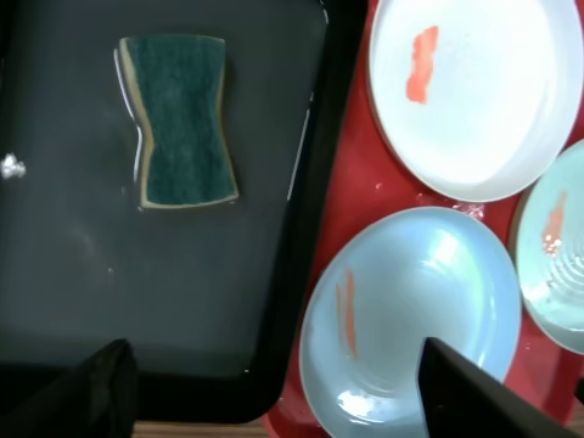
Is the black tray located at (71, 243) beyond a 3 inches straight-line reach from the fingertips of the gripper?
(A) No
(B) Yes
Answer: B
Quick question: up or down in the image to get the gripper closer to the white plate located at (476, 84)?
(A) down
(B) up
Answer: B
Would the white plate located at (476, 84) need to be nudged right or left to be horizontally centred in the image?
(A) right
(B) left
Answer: B
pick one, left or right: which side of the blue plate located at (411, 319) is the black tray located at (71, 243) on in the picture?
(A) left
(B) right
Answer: A
